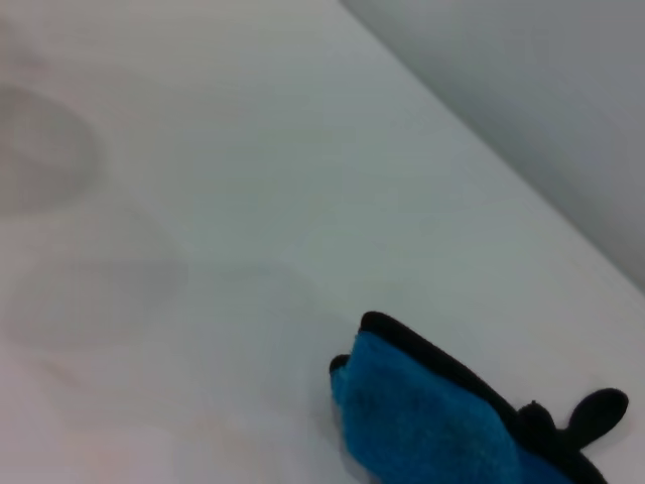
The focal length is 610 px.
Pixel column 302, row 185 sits 11 inches from the camera.
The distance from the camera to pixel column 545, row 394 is 9 inches.
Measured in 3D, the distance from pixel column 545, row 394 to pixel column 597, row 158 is 6 inches.
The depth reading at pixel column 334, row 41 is 15 inches.
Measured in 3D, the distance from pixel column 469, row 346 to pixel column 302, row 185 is 4 inches.
